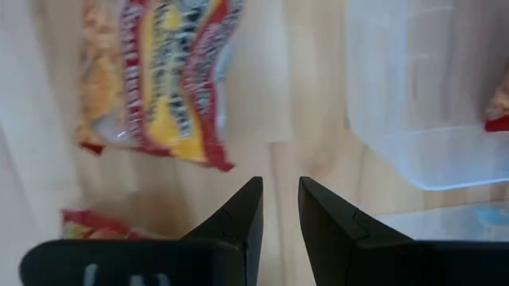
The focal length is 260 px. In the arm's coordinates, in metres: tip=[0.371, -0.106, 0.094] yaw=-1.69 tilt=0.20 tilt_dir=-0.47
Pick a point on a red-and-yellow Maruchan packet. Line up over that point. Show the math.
Red-and-yellow Maruchan packet: pixel (157, 40)
Spot straight below the gripper: (261, 146)
Error right in the image ≈ -0.062 m
Error up in the image ≈ 0.069 m
Image right, in the arm's axes = (cos(yaw), sin(yaw)) = (cos(-1.69), sin(-1.69)) = (-0.119, -0.993)
Image up, in the arm's axes = (-sin(yaw), cos(yaw)) = (0.993, -0.119)
Move = error right · image right + error up · image up = -0.062 · (-0.119, -0.993) + 0.069 · (0.993, -0.119) = (0.076, 0.053) m
Goal = tip + move = (0.371, -0.106) + (0.076, 0.053) = (0.447, -0.053) m
Distance to move = √(0.076² + 0.053²) = 0.093 m
Lined up before the move (within 0.02 m)? 0.093 ≥ 0.02, so no
